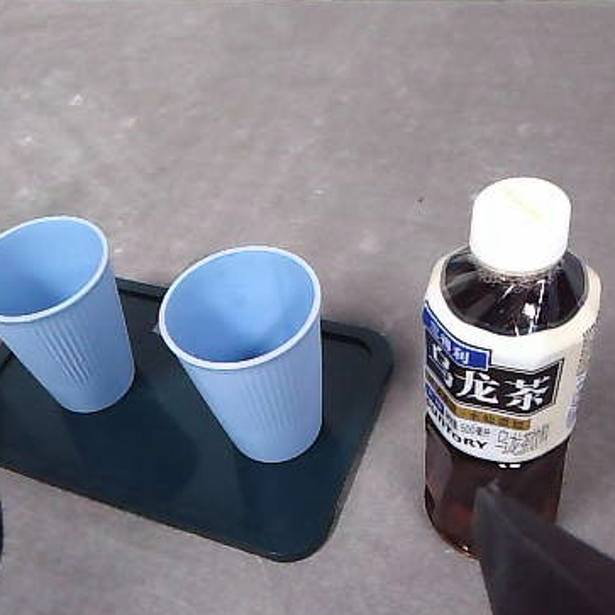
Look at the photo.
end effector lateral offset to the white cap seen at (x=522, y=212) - Right 9.2 centimeters
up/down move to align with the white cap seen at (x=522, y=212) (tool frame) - Up 1.8 centimeters
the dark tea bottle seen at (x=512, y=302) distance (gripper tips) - 17.2 centimeters
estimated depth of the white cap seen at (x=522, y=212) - 24.9 centimeters
